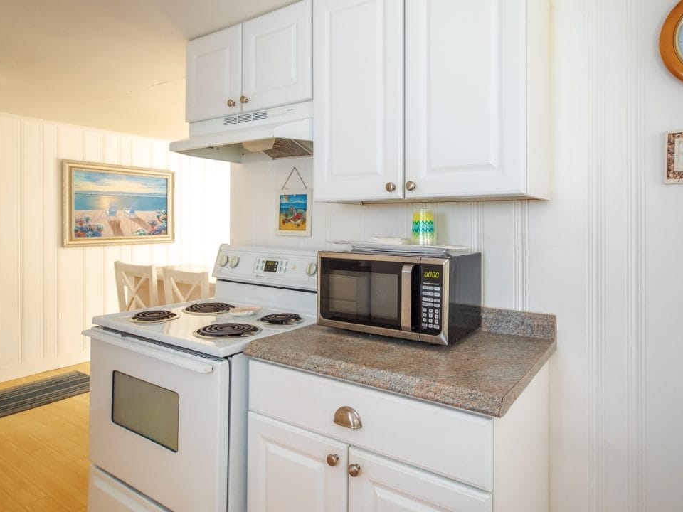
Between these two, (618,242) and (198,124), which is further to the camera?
(198,124)

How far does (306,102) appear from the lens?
71.5 inches

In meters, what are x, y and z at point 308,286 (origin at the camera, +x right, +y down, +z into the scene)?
(-0.14, 0.13, 2.03)

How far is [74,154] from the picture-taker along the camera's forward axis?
425 cm

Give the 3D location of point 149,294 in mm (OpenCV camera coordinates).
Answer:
(-1386, 282, 3460)

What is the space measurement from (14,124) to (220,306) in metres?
2.97

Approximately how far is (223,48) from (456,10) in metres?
1.19

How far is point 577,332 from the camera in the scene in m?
1.45

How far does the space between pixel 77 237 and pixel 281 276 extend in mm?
2997

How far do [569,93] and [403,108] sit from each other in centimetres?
54

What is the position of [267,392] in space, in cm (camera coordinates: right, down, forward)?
(-22, 42, 143)

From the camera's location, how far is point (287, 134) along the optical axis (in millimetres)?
1784

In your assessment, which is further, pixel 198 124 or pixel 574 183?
pixel 198 124

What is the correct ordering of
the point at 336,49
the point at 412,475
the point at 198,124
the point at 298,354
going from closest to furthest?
the point at 412,475 → the point at 298,354 → the point at 336,49 → the point at 198,124

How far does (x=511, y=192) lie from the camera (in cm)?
127

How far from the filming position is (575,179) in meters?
1.44

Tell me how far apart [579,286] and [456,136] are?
633 mm

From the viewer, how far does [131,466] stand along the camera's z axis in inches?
70.1

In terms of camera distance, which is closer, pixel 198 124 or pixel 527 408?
pixel 527 408

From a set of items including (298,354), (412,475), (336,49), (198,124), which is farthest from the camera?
(198,124)

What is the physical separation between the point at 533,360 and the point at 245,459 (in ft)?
3.20

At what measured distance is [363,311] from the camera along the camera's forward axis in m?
1.52

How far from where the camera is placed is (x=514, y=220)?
156 cm
